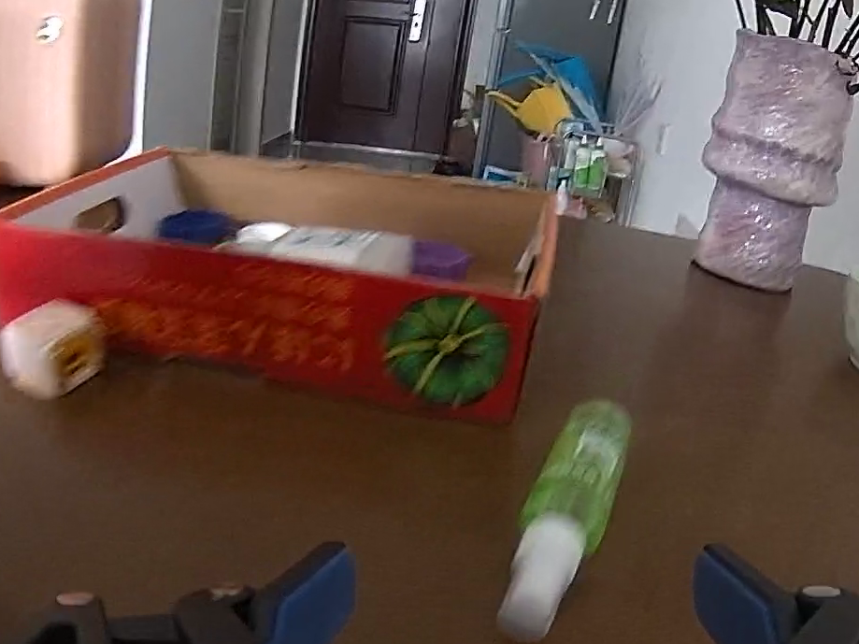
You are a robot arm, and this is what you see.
[request] If this were one lens of a stereo pair, which would show the smaller disparity between left and right images: the green spray bottle at pixel <570, 502> or the purple cap at pixel <445, 262>?
[reply] the purple cap
[request] Was the camera aimed too far right to have the green spray bottle at pixel <570, 502> centred?
[reply] no
